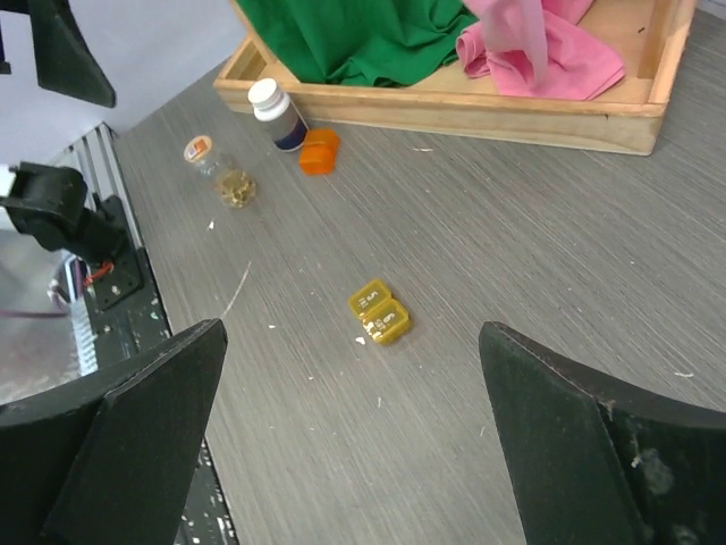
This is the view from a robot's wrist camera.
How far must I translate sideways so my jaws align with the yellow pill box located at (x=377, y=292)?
right: 0.9 inches
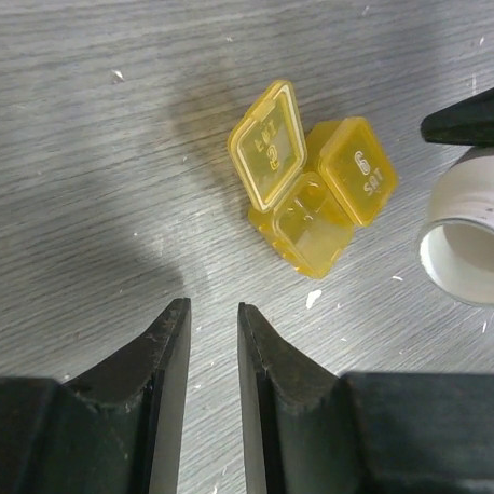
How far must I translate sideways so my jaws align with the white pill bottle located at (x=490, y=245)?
right: 3.4 inches
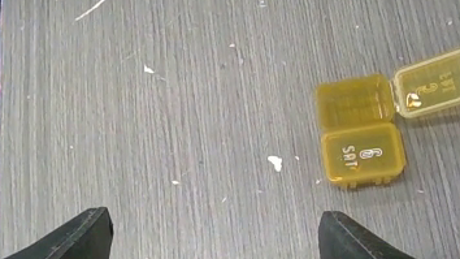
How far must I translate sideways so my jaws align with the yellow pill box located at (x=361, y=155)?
right: 3.0 inches
